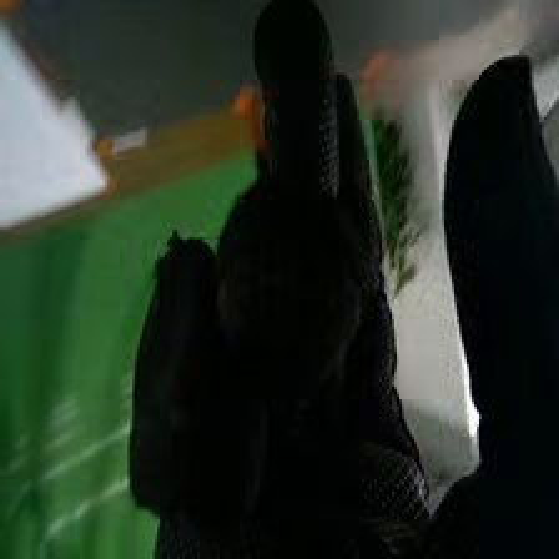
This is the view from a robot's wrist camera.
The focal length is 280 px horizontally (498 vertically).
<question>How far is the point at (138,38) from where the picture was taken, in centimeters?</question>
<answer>15.1 centimeters.</answer>
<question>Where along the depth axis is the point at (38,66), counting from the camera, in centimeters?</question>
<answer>13.9 centimeters.</answer>
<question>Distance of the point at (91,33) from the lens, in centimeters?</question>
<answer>13.7 centimeters.</answer>
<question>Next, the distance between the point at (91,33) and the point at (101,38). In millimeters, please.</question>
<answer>5 millimeters.</answer>
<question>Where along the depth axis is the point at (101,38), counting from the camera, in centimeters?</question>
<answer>14.1 centimeters.</answer>
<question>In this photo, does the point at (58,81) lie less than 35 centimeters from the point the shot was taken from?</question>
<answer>Yes.</answer>
